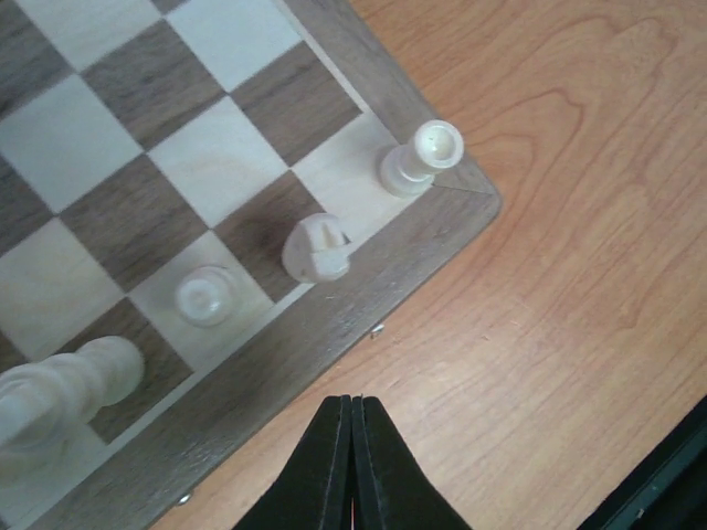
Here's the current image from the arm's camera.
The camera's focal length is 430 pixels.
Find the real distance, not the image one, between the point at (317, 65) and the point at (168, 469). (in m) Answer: 0.131 meters.
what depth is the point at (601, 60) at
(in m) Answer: 0.187 meters.
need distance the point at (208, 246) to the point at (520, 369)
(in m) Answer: 0.127 meters.
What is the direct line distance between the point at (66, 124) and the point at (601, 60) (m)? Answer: 0.208 meters.
